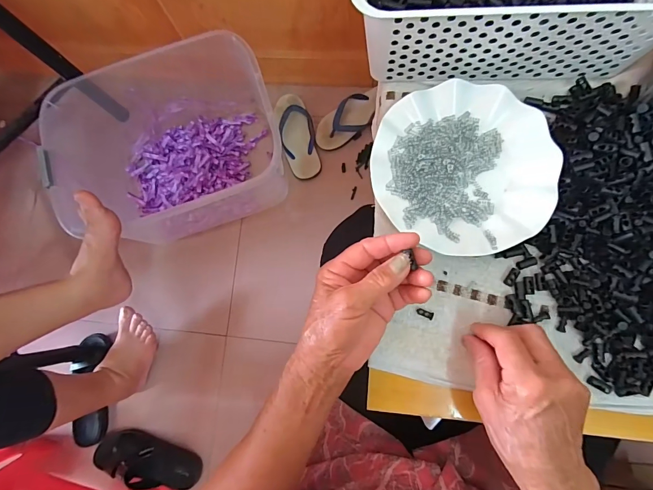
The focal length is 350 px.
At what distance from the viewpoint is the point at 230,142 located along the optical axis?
3.039 ft

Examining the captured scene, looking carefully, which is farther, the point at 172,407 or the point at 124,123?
the point at 124,123

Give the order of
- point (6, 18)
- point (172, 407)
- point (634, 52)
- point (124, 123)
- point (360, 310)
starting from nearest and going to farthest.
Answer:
point (360, 310), point (634, 52), point (6, 18), point (172, 407), point (124, 123)

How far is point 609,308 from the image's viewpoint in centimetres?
33.3

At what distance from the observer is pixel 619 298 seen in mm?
329

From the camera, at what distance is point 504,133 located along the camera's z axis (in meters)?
0.375

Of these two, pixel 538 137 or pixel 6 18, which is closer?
pixel 538 137

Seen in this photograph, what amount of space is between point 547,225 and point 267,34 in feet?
2.383

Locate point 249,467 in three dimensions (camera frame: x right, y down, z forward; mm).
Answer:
(-65, 186, 294)

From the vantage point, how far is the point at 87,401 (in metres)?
0.696

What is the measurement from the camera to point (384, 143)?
37.5cm

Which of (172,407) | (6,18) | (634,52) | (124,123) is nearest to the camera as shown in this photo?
(634,52)

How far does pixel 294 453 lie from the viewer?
0.989 ft

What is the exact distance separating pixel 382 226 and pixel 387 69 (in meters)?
0.170

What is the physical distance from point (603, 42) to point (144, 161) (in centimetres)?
95.8

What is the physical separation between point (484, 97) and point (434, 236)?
0.534 ft

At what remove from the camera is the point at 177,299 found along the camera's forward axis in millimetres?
897

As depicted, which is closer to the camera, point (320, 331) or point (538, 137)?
point (320, 331)

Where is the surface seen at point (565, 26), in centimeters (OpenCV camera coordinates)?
(20.6, -18.9, 30.4)

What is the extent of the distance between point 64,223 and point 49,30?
0.602 metres

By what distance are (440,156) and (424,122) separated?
42 millimetres

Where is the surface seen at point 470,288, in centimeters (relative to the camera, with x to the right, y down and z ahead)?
(14.8, 4.4, 36.0)

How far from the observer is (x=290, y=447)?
0.300 meters
